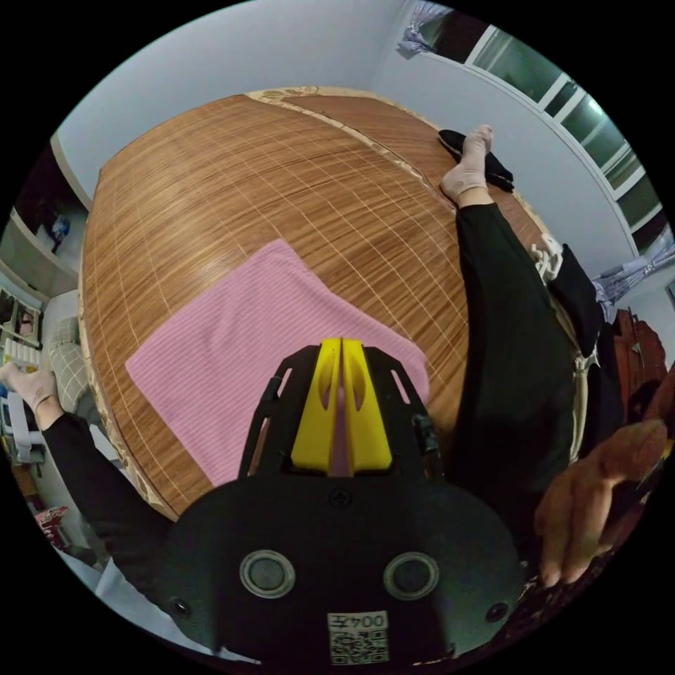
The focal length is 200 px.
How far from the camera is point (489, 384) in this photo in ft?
0.880

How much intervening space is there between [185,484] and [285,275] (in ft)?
1.060

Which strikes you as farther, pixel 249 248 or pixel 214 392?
pixel 249 248

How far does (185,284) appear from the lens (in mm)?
246

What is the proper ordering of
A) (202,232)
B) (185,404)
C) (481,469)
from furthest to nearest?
(202,232), (481,469), (185,404)

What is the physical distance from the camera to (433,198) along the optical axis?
15.77 inches

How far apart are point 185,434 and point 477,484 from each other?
1.366 feet

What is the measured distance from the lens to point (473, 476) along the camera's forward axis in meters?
0.233

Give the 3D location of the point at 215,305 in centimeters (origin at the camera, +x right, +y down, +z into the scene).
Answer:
(-14.8, -4.5, 20.6)

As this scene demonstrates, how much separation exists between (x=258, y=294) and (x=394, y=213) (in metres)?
0.328

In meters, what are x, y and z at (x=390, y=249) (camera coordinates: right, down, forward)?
(0.090, -0.169, 0.331)

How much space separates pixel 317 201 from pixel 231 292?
254mm

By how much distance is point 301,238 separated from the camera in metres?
0.303

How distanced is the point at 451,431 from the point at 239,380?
0.334 meters

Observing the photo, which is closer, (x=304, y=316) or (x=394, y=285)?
(x=304, y=316)

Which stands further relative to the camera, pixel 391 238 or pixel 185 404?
pixel 391 238

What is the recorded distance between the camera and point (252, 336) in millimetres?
216

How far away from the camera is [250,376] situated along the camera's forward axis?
214 millimetres

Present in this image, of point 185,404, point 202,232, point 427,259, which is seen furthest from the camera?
point 427,259

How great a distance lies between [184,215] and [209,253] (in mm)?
138

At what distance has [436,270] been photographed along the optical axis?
0.347 meters

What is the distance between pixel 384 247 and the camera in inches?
12.98

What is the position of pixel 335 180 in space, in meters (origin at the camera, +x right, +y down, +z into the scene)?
(-0.011, -0.354, 0.348)
